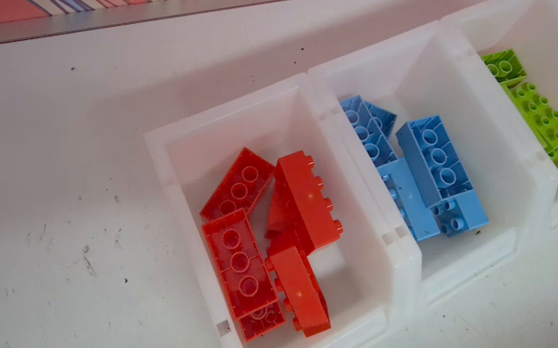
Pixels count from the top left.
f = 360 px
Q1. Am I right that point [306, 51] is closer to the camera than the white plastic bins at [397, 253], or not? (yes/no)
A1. no

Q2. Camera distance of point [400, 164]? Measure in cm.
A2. Approximately 29 cm.

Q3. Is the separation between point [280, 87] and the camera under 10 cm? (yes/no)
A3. no

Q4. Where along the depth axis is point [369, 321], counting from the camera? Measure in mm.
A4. Estimated at 242 mm.

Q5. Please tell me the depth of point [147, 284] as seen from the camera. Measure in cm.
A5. Approximately 28 cm.

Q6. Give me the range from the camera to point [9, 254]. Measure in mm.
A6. Its depth is about 273 mm.

